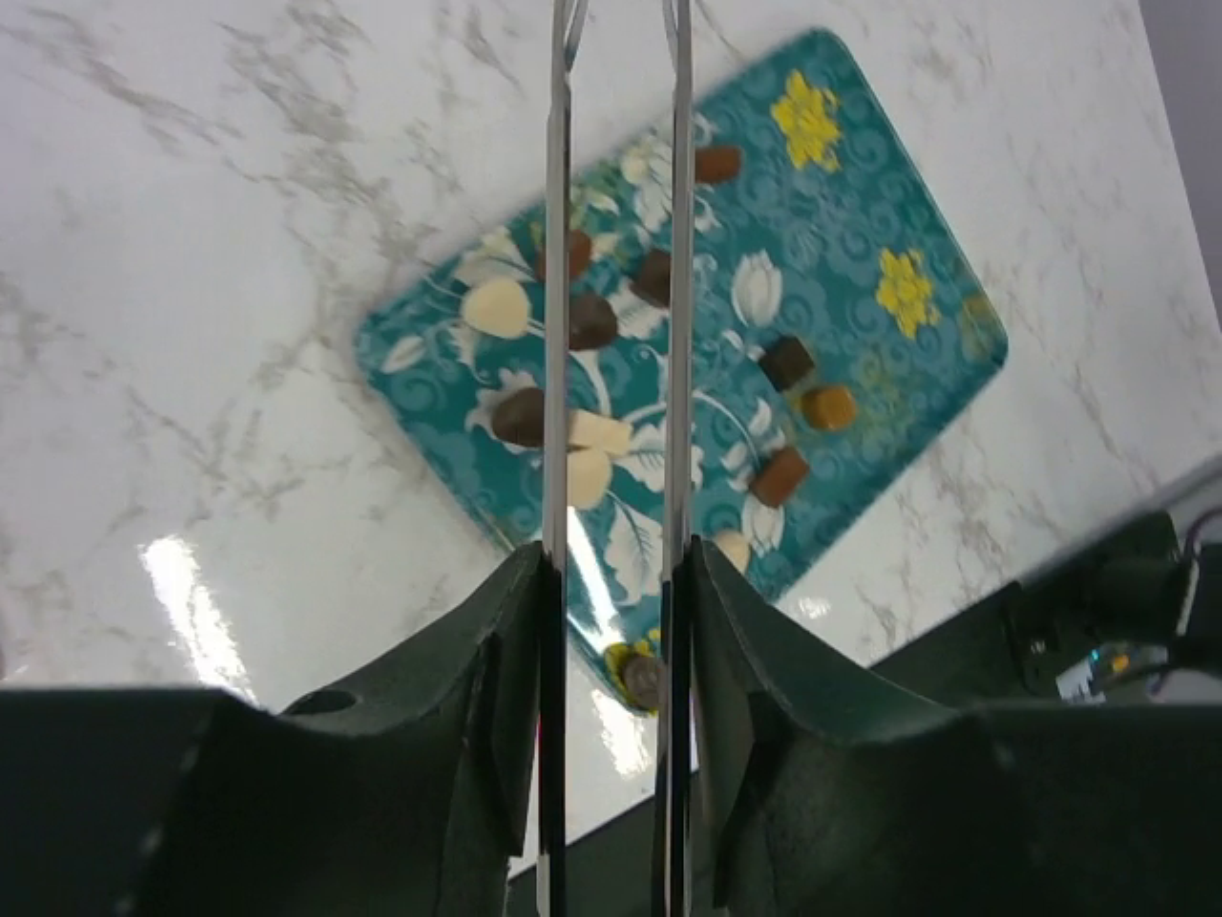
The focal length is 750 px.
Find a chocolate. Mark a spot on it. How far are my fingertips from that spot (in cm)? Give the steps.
Where the fingertips would meet: pixel (613, 554), depth ≈ 14.9 cm
Chocolate: pixel (774, 486), depth ≈ 44.4 cm
Forward = object depth - fingertip depth = 44.4 - 14.9 = 29.5 cm
Right of the fingertips ≈ 9.2 cm
Down from the fingertips ≈ -0.4 cm
Straight-line distance = √(forward² + right² + down²) = √(29.5² + 9.2² + (-0.4)²) = 30.9 cm
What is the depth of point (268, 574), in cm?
35.5
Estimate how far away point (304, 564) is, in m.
0.362
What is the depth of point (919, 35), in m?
0.530
